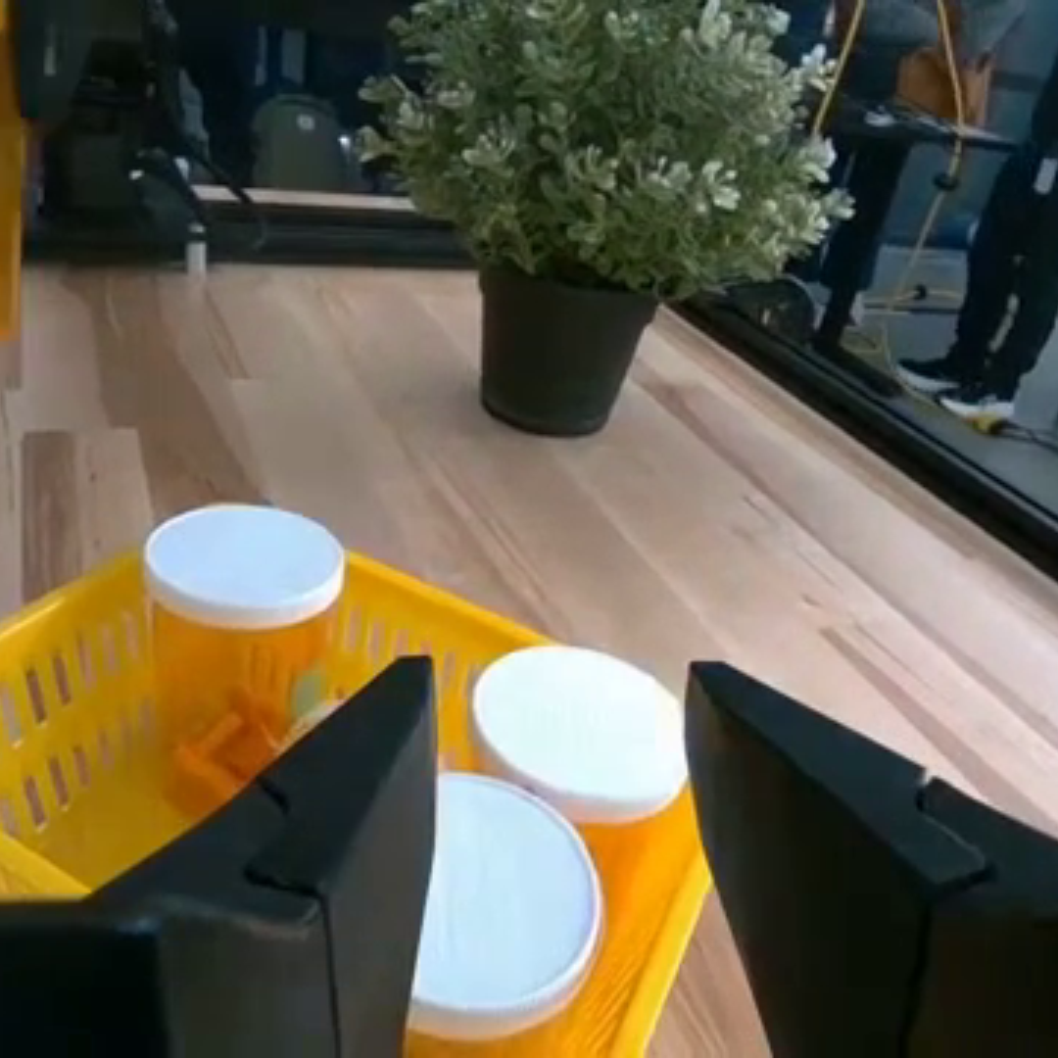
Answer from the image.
Q1. To grasp the white cap at (242, 562), what opening width is needed (mm)? Leave out the unit.
A1. 43

